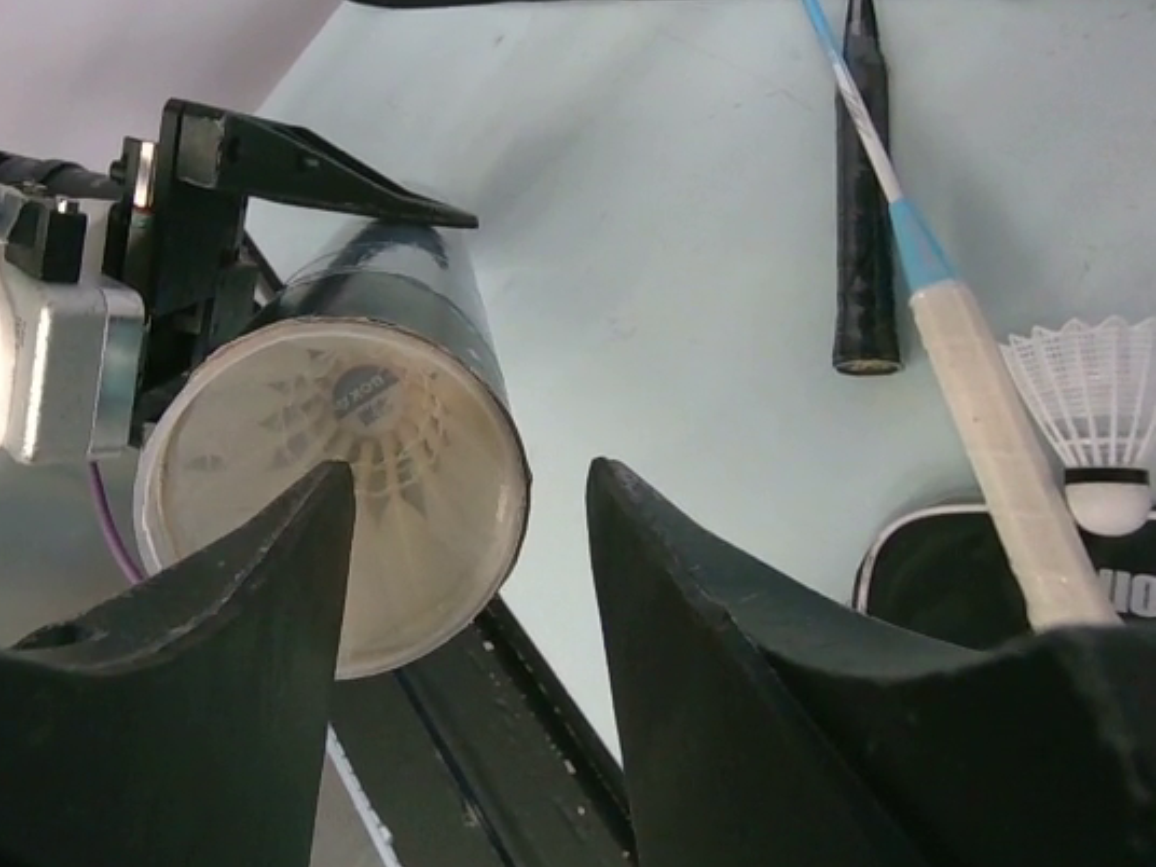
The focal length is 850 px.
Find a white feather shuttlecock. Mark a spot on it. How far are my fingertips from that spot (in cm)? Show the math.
Where the fingertips would meet: at (468, 475), depth ~ 14.9 cm
White feather shuttlecock: at (1081, 376), depth ~ 31.5 cm
Forward = object depth - fingertip depth = 31.5 - 14.9 = 16.6 cm
Right of the fingertips ~ 23.1 cm
Down from the fingertips ~ -1.8 cm
Straight-line distance = sqrt(forward**2 + right**2 + down**2) = sqrt(16.6**2 + 23.1**2 + (-1.8)**2) = 28.5 cm
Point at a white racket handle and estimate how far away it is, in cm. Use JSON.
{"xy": [1038, 535], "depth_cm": 32.2}
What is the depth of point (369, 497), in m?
0.16
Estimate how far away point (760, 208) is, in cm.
45.1
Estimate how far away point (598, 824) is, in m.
0.41
